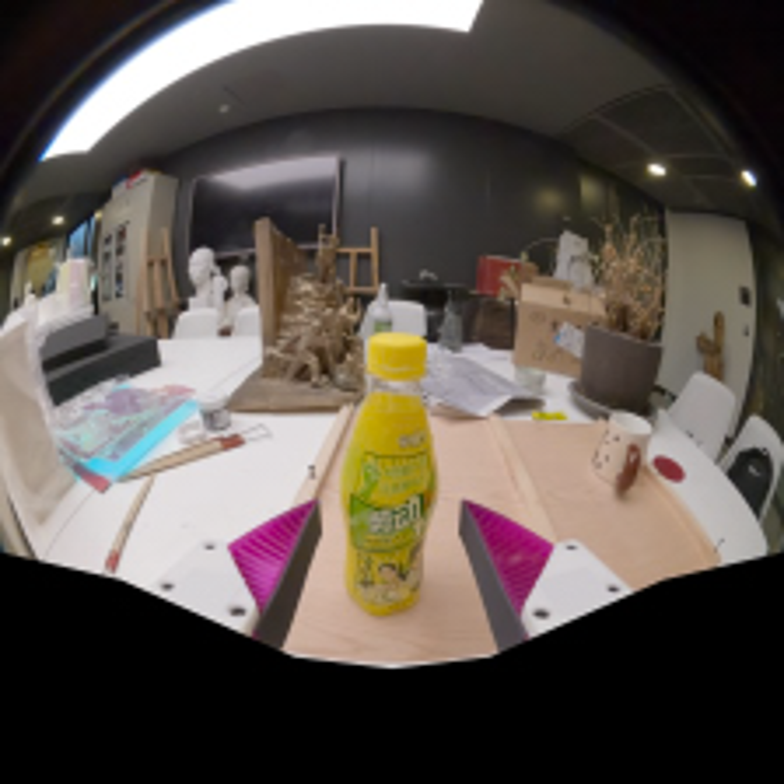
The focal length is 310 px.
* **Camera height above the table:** 260 mm
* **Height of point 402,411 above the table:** 193 mm
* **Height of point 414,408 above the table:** 193 mm
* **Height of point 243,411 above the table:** 0 mm
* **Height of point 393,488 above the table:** 153 mm
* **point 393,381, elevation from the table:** 208 mm
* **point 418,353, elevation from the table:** 222 mm
